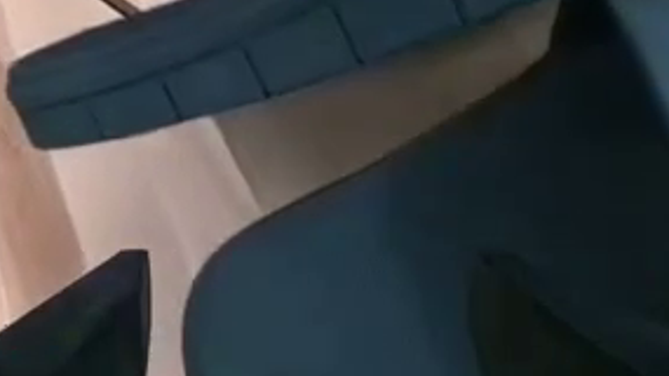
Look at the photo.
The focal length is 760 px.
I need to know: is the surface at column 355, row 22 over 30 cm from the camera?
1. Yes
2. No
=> 2
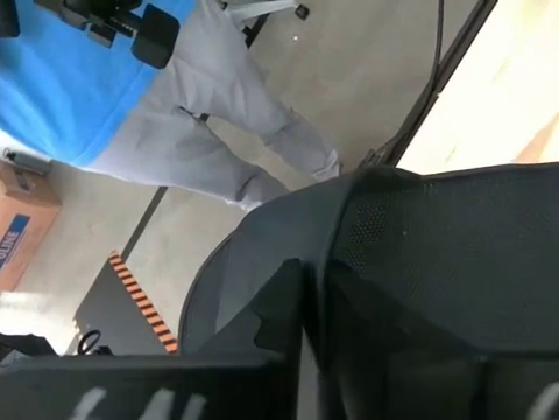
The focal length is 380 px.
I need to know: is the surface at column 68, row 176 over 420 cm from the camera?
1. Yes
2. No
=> 2
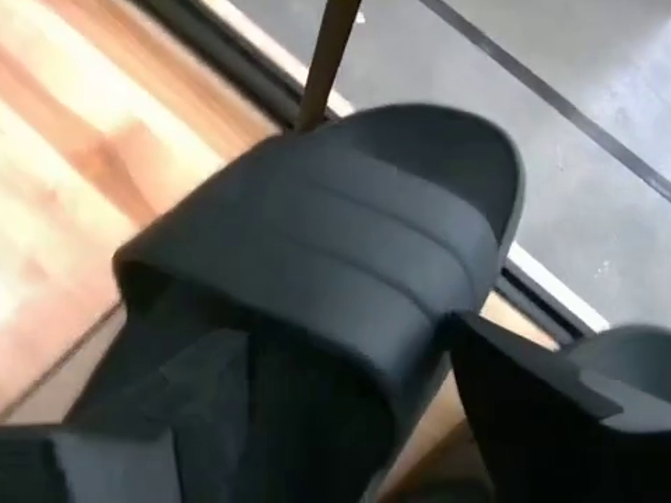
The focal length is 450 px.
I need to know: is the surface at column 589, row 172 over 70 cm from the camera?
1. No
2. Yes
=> 2
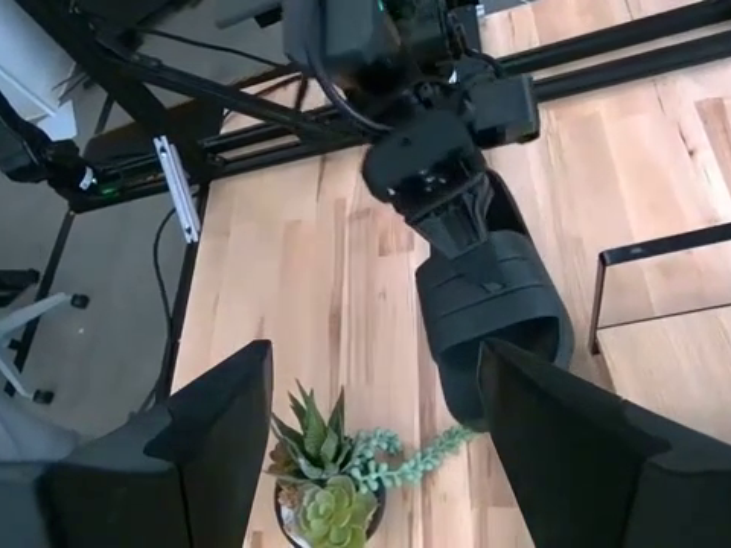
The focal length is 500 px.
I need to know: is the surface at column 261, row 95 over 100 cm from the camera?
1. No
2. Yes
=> 1
